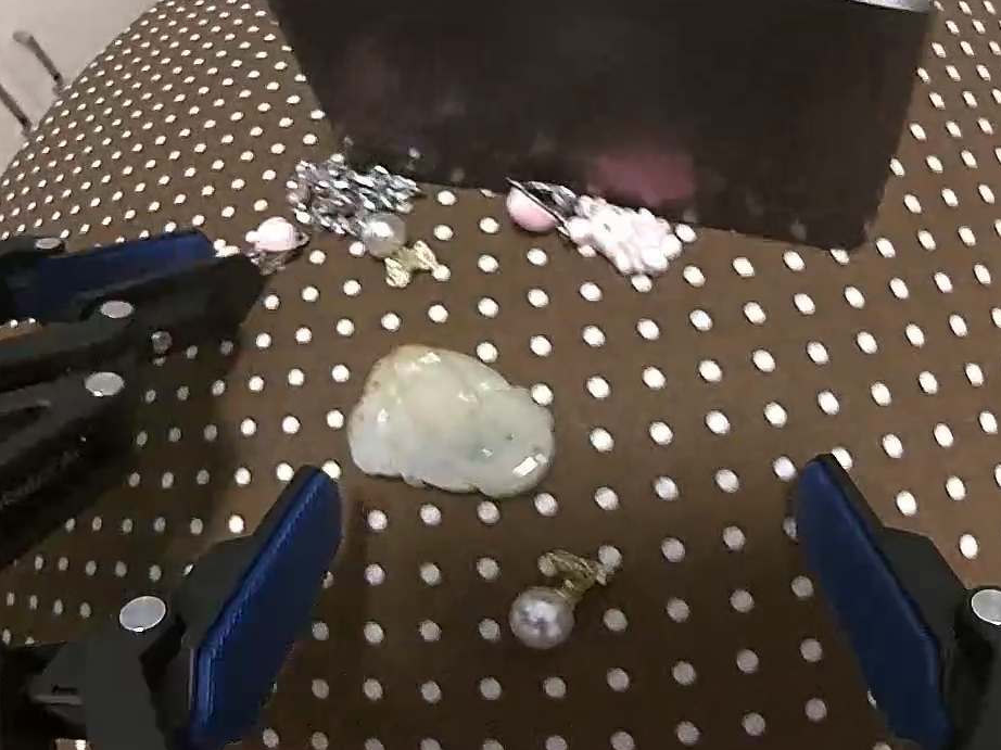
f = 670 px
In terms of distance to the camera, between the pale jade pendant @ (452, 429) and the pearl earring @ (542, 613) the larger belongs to the pale jade pendant.
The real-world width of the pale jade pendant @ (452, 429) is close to 2.8 cm.
